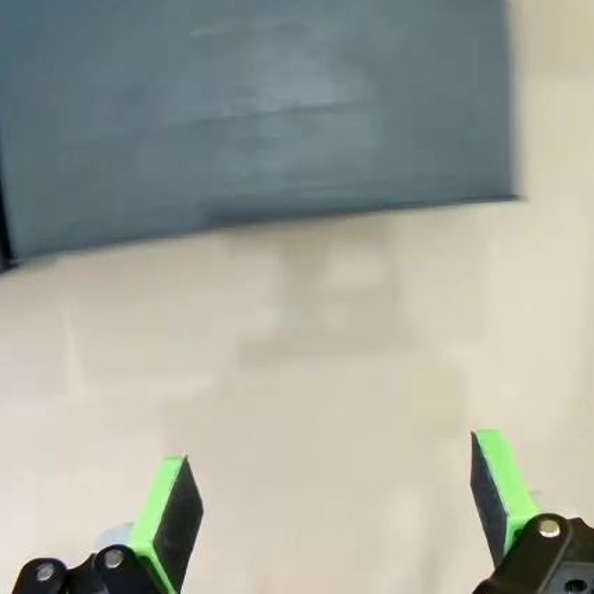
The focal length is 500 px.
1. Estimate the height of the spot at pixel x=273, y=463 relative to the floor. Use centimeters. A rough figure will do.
about 0 centimetres
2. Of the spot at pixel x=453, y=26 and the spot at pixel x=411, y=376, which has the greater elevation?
the spot at pixel x=453, y=26
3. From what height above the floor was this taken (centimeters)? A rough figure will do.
about 25 centimetres
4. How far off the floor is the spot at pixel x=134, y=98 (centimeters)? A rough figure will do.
about 7 centimetres
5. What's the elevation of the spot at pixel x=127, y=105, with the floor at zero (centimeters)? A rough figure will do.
about 7 centimetres
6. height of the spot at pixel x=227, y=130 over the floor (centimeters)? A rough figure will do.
about 7 centimetres
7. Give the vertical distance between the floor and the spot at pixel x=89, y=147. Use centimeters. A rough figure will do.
about 7 centimetres
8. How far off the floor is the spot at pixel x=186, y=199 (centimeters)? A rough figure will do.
about 6 centimetres
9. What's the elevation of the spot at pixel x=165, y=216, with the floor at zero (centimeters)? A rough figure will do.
about 6 centimetres
